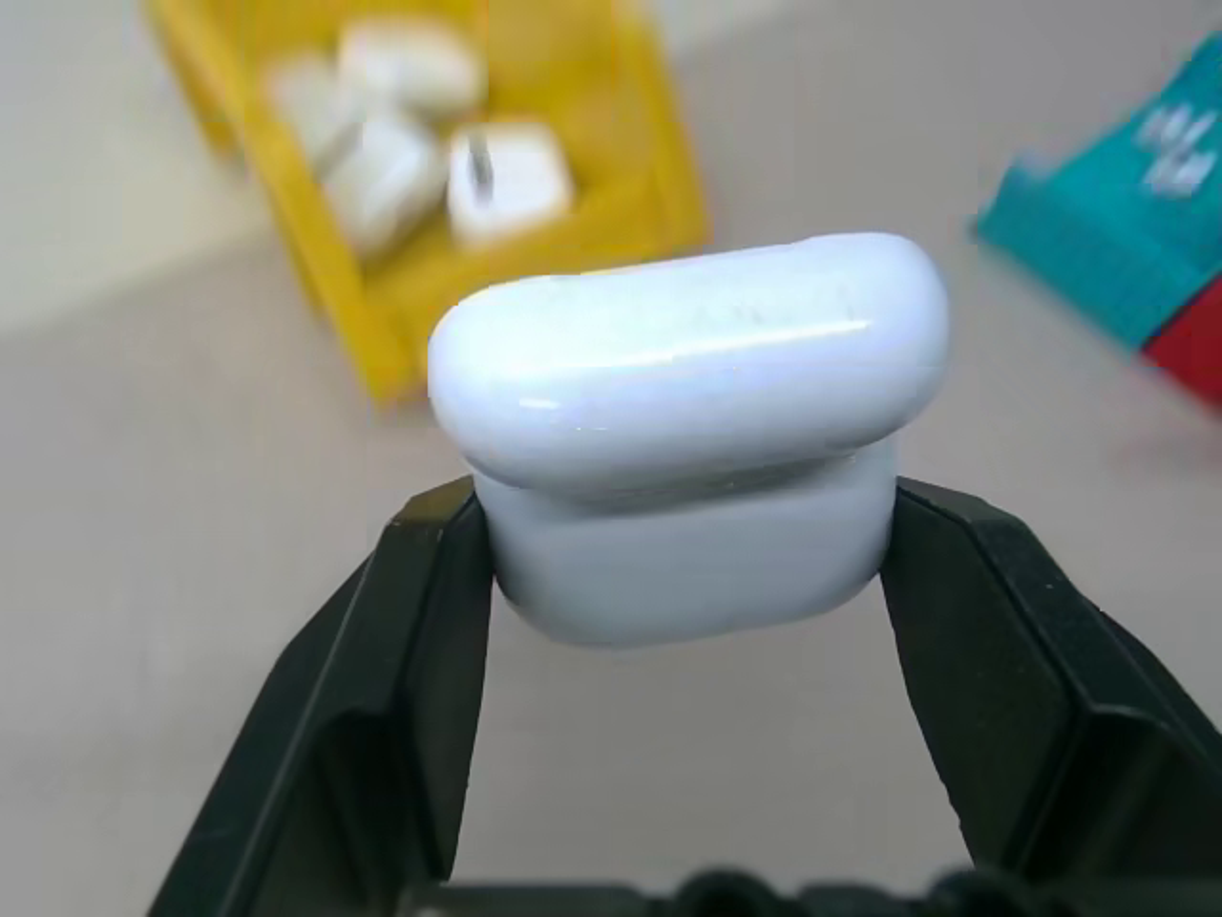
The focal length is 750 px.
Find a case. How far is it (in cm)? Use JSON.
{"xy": [688, 430], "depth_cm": 7.0}
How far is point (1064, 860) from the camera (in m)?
0.065
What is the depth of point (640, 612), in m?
0.087
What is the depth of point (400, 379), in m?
0.194
